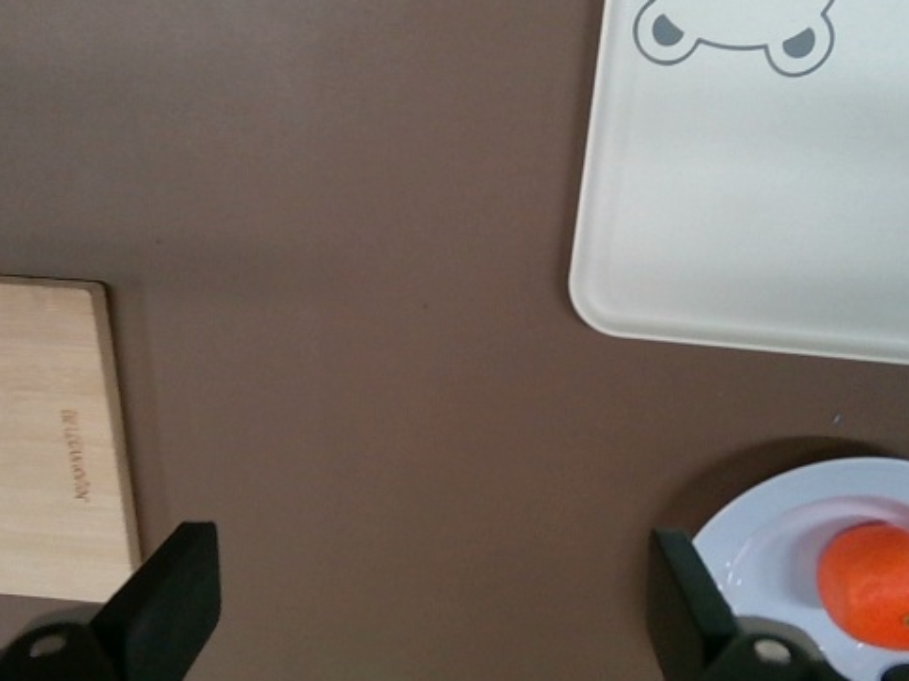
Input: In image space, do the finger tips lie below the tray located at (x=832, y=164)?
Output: yes
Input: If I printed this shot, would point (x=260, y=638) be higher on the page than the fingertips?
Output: no
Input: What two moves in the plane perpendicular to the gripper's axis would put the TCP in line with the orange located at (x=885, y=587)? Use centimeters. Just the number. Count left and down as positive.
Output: [-25.1, 13.6]
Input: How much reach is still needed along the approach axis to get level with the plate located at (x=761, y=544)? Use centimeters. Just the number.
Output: 29.9
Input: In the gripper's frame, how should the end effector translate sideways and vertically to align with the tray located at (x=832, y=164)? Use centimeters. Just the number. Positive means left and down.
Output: [-20.5, -11.3]
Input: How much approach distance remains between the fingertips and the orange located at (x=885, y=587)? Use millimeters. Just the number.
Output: 256
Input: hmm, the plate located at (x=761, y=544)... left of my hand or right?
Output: right
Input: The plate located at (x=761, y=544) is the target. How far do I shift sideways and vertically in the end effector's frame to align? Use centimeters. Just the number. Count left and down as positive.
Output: [-19.3, 12.8]
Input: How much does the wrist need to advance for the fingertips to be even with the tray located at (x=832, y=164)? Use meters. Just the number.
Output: 0.249
